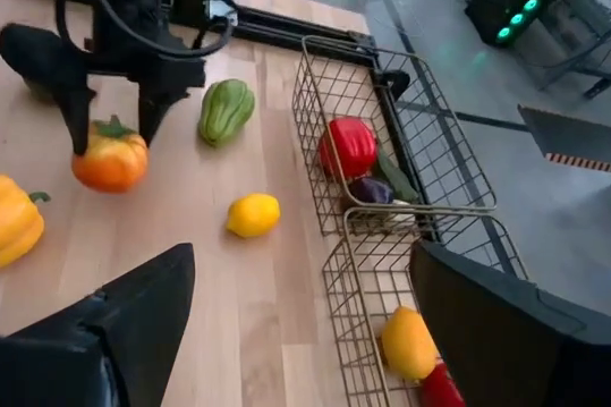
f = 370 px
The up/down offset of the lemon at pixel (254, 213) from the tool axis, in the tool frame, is 11.0 centimetres down.
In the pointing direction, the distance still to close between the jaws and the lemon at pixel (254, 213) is 31.0 centimetres.
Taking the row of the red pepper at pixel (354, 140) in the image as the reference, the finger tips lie below it.
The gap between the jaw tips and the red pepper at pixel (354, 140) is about 43.9 centimetres.
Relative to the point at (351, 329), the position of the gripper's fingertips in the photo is higher.
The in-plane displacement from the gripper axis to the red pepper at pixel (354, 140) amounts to 11.4 centimetres to the right and 4.3 centimetres down.
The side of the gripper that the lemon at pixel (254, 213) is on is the left.
